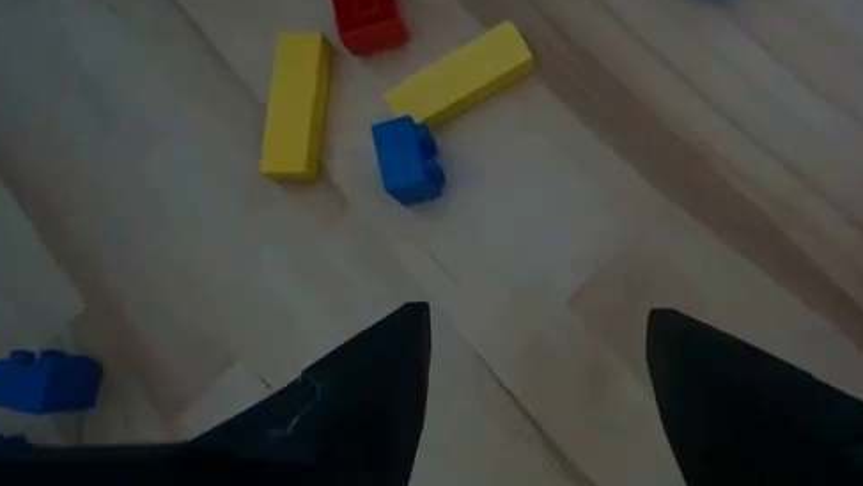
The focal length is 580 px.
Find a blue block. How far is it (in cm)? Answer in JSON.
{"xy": [46, 384], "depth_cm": 25.9}
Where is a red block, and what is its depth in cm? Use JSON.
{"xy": [365, 4], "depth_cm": 28.4}
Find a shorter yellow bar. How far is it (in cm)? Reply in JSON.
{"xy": [302, 57], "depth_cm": 28.8}
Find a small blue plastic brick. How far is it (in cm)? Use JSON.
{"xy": [412, 172], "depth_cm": 25.2}
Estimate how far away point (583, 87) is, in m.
0.283
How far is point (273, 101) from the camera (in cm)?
28.6
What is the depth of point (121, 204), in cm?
30.4
